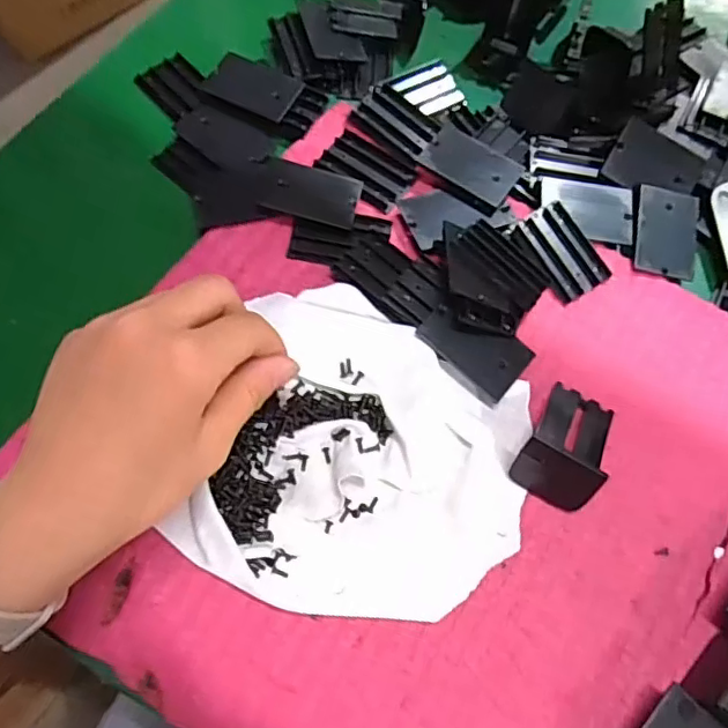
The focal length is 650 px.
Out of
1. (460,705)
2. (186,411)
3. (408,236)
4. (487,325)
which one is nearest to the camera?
(186,411)

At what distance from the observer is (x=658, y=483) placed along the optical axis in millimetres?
324

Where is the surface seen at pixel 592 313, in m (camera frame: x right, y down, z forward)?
(0.127, -0.028, 0.362)

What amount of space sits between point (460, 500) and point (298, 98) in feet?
0.860

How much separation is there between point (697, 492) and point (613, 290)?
0.387 ft

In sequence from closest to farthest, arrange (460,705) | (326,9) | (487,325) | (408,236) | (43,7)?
(460,705) < (487,325) < (408,236) < (326,9) < (43,7)

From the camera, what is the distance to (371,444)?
322 mm

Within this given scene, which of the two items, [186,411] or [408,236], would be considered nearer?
[186,411]

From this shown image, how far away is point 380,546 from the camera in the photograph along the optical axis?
305mm

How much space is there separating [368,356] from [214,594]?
13.7 cm

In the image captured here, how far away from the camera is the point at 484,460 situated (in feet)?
1.048

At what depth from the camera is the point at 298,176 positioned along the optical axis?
14.65 inches

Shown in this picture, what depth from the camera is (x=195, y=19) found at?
17.03 inches

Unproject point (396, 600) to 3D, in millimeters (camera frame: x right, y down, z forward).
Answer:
(15, 109, 296)

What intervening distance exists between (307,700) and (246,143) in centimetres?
30.5

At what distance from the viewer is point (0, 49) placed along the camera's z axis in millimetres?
1412

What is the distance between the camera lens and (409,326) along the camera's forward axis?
34.1 cm

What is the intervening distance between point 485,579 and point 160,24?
0.397 meters

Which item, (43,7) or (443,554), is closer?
(443,554)

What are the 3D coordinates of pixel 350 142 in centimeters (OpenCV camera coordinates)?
(-0.8, -13.4, 39.7)

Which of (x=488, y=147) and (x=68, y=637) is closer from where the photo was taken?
(x=68, y=637)

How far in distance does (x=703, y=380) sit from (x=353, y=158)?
0.236 m

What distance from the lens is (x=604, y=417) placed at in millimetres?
334
